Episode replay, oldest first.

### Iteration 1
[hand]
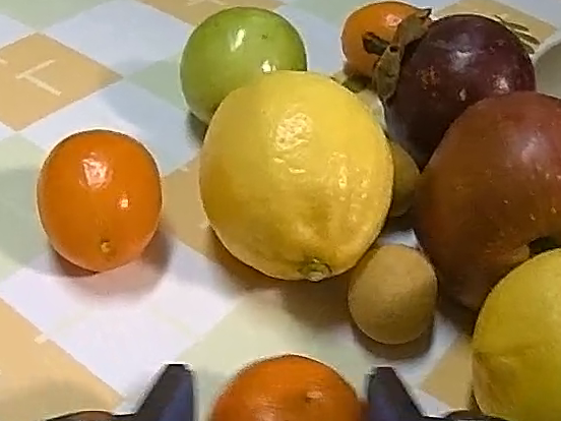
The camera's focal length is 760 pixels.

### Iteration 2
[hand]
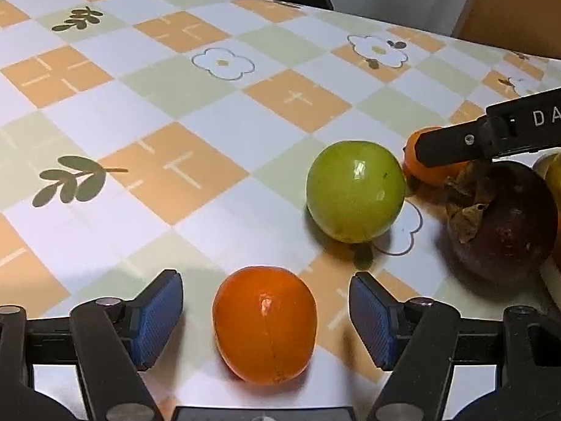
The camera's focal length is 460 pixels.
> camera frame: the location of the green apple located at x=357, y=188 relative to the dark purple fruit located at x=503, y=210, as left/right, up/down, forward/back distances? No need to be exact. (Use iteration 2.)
0.07 m to the left; 0.01 m up; 0.01 m forward
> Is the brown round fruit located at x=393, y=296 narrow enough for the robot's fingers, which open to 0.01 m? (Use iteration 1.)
no
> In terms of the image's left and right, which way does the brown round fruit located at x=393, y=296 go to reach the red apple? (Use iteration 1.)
right
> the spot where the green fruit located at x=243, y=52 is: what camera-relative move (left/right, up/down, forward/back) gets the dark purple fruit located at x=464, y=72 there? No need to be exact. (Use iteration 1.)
0.07 m to the left; 0.01 m up; 0.01 m forward
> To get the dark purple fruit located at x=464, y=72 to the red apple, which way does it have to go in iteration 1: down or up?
down
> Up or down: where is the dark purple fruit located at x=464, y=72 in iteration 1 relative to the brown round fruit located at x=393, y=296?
up
